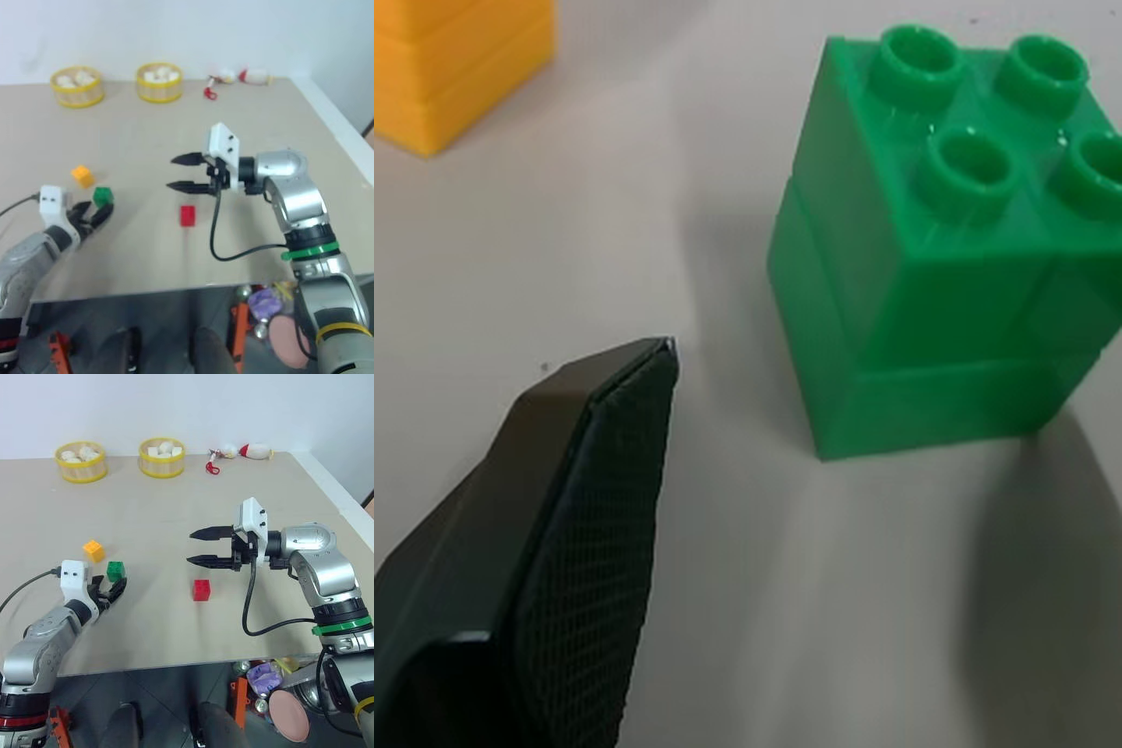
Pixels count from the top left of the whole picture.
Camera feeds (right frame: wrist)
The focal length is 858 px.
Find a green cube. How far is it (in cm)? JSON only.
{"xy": [962, 246], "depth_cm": 7.8}
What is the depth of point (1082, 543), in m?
0.103
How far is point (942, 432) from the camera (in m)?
0.104
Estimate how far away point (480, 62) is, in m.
0.117
